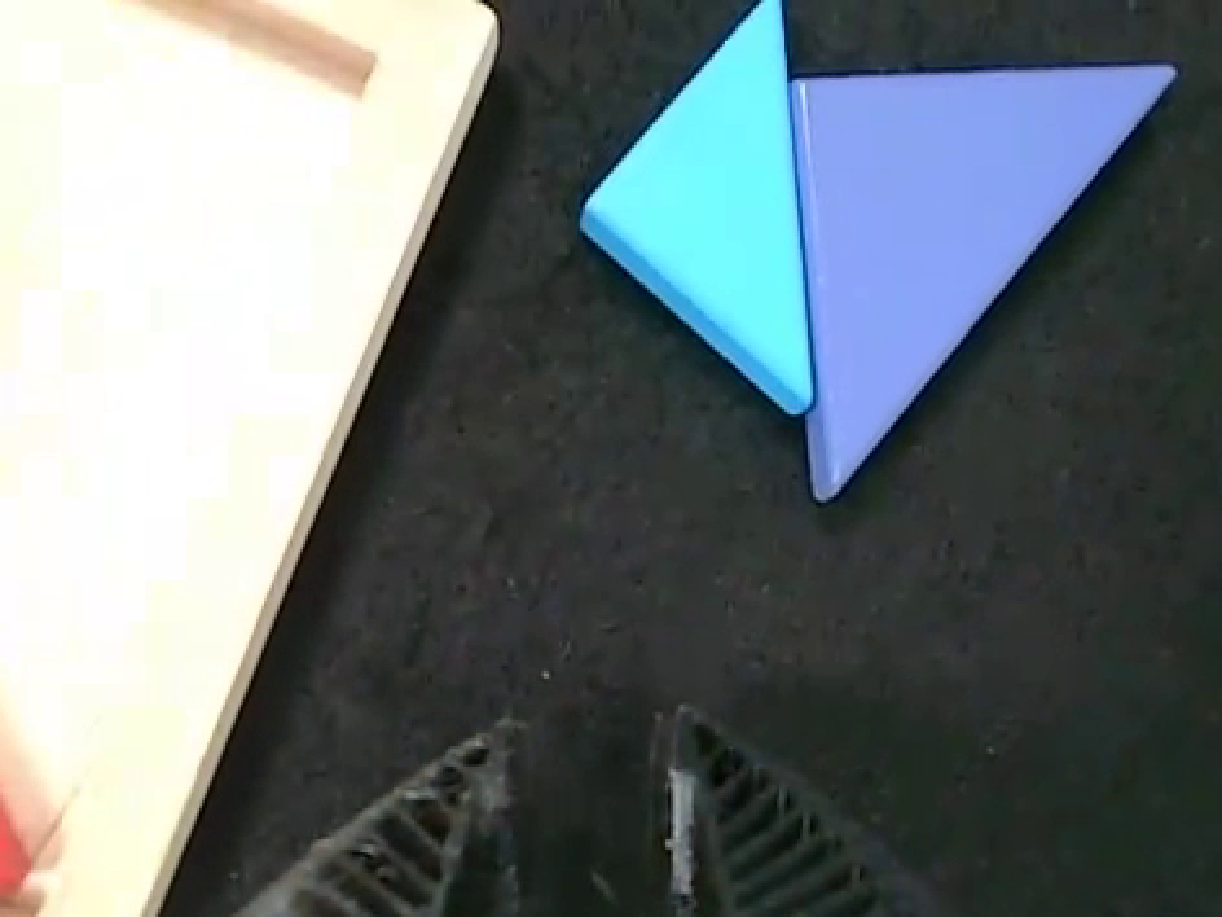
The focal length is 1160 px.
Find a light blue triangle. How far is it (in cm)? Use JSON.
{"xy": [718, 211], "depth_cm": 13.8}
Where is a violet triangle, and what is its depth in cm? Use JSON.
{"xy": [954, 195], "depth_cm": 14.2}
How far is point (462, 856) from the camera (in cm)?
11.2
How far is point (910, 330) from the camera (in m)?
0.14
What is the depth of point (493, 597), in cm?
14.2
